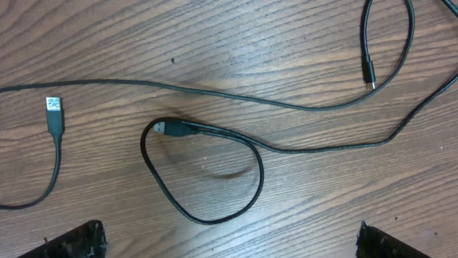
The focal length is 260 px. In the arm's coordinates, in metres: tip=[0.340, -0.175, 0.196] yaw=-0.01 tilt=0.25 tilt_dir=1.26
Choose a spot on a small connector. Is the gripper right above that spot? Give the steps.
Small connector: pixel (54, 111)
Going straight down, the gripper lands at: (221, 135)
Error right in the picture ≈ -0.173 m
Error up in the picture ≈ 0.026 m
Picture right, in the arm's axes = (cos(yaw), sin(yaw)) = (cos(-0.01), sin(-0.01)) = (1.000, -0.010)
Picture up, in the arm's axes = (-sin(yaw), cos(yaw)) = (0.010, 1.000)
Move = error right × picture right + error up × picture up = -0.173 × (1.000, -0.010) + 0.026 × (0.010, 1.000) = (-0.173, 0.028) m
New position = tip + move = (0.340, -0.175) + (-0.173, 0.028) = (0.167, -0.147) m
Distance to move = √((-0.173)² + 0.028²) = 0.175 m
Lined up (within 0.02 m)? 0.175 ≥ 0.02, so no
